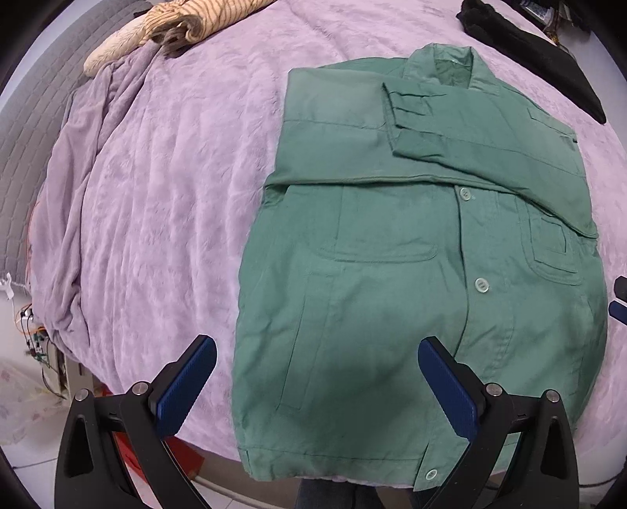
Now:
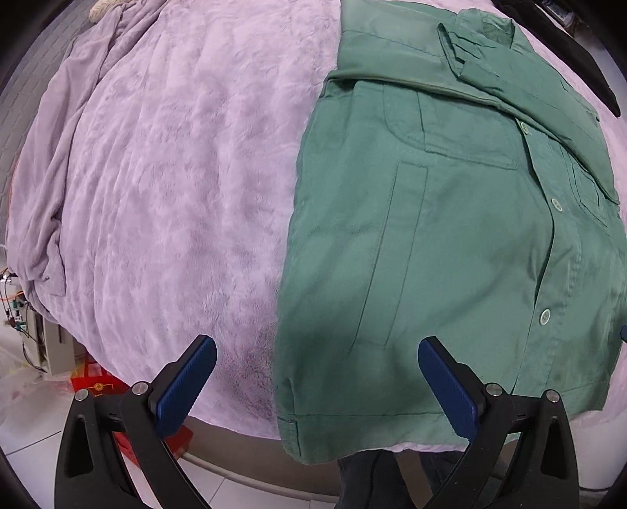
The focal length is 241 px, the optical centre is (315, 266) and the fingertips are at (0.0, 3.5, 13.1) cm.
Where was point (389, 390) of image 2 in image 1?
[306, 438]
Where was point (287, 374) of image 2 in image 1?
[238, 419]
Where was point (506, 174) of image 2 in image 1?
[419, 266]
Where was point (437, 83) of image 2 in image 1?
[363, 173]
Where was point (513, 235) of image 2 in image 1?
[415, 327]
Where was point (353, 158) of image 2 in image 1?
[273, 276]
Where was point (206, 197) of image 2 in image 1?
[184, 296]
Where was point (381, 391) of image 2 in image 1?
[301, 437]
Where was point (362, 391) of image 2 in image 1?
[288, 436]
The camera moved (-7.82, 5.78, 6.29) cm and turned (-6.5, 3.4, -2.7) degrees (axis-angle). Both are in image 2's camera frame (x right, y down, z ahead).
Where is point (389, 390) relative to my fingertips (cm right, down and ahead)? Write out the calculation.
In image 1: (306, 438)
Lens distortion: too large to triangulate
Depth ≈ 14.3 cm
Right of the camera ≈ 5.0 cm
Down from the camera ≈ 8.4 cm
From the fingertips = (right, down, depth) - fingertips = (5.0, 8.4, 14.3) - (0.0, 3.5, 13.1) = (5.0, 4.9, 1.2) cm
Between the fingers? no
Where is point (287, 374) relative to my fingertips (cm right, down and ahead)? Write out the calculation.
In image 1: (238, 419)
Lens distortion: too large to triangulate
Depth ≈ 14.7 cm
Right of the camera ≈ -1.9 cm
Down from the camera ≈ 7.1 cm
From the fingertips = (right, down, depth) - fingertips = (-1.9, 7.1, 14.7) - (0.0, 3.5, 13.1) = (-1.9, 3.6, 1.6) cm
Between the fingers? no
